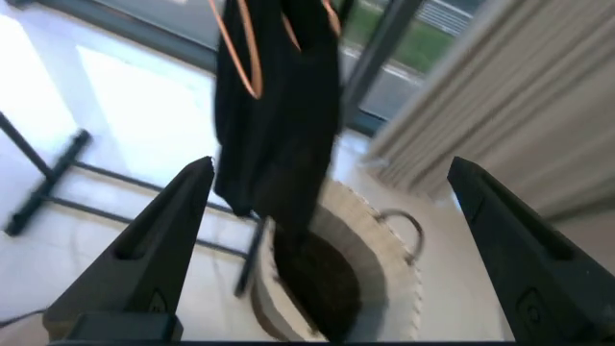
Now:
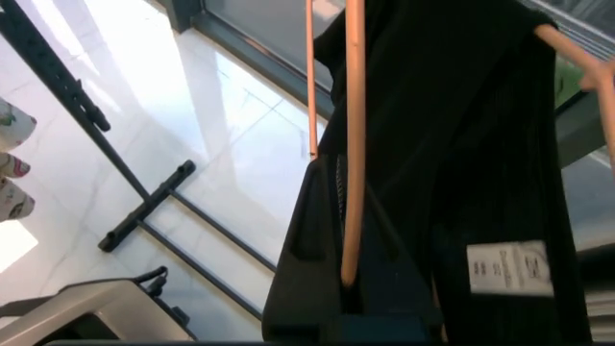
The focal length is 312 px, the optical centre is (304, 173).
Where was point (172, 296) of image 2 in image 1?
hidden
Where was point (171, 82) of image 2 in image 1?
[30, 58]
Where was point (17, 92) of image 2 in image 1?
out of view
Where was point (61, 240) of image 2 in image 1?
out of view
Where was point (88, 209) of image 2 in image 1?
out of view
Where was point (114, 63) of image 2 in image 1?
out of view
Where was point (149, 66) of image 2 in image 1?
out of view
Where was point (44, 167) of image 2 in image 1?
out of view
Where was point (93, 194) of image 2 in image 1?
out of view
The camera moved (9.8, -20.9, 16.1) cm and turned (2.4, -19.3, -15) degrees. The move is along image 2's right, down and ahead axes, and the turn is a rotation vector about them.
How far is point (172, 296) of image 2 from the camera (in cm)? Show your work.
Match in image 1: hidden, so can't triangulate
Depth ≈ 99.3 cm
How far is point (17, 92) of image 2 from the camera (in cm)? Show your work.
Match in image 1: out of view, so can't triangulate
Depth ≈ 119.2 cm
